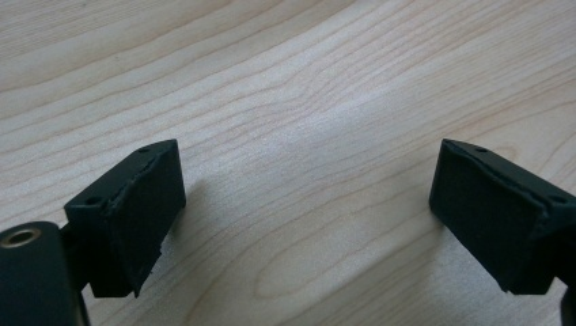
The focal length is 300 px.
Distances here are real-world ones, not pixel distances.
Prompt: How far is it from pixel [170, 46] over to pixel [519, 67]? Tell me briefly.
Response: Straight line: 16.2 centimeters.

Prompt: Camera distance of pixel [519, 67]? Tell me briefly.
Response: Estimated at 13.5 centimeters.

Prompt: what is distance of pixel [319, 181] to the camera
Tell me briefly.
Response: It's about 11.1 centimeters away.

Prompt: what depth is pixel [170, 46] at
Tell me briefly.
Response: I'd say 13.6 centimeters.

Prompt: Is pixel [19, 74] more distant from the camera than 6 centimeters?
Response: Yes

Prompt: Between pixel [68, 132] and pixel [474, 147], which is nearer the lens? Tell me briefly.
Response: Pixel [474, 147] sits closer.

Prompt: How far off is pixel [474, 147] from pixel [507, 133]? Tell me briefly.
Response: About 5.1 centimeters, straight-line.

